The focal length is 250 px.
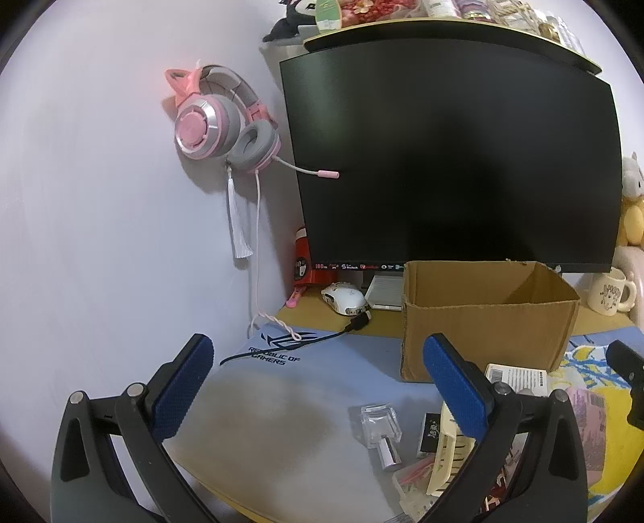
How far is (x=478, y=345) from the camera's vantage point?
0.211m

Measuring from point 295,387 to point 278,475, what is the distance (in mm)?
125

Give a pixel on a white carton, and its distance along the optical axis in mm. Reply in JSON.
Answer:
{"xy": [517, 378], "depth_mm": 169}

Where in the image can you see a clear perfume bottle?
[380, 431]

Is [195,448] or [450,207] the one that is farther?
[450,207]

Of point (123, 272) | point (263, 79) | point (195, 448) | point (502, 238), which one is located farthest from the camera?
point (263, 79)

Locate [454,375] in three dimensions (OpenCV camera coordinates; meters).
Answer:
(0.049, 0.040, 0.074)

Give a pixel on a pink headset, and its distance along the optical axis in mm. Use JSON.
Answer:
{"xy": [219, 121], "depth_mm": 256}

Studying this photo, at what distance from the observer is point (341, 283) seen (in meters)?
0.488

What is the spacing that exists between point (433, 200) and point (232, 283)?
350 mm

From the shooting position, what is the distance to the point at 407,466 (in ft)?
0.524

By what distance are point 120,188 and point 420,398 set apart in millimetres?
433

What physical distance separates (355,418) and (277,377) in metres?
0.123

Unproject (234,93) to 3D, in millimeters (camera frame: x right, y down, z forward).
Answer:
(-157, -321, 365)

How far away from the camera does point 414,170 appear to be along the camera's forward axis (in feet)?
1.020

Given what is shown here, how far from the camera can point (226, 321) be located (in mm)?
395

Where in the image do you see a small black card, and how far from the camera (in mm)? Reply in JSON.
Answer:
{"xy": [431, 437], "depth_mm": 168}

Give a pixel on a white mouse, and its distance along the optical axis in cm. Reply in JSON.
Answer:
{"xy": [346, 300], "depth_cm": 45.0}

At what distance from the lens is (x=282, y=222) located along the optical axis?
1.848 ft

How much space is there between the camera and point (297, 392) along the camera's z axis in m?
0.277

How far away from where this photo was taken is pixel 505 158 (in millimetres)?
251

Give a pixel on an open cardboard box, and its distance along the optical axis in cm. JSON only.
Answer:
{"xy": [487, 318], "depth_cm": 19.9}

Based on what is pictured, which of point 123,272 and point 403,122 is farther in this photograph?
point 403,122
